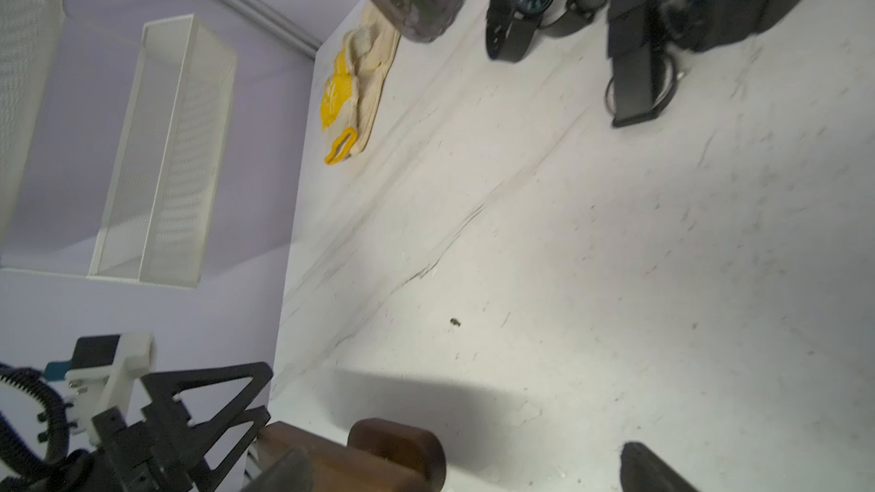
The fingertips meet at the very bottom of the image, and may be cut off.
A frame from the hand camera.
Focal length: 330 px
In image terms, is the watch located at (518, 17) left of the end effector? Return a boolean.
false
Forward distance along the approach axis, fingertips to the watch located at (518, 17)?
Around 23.0 cm to go.
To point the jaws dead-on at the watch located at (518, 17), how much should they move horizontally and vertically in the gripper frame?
Move the gripper 3.9 cm to the right and 13.7 cm up.
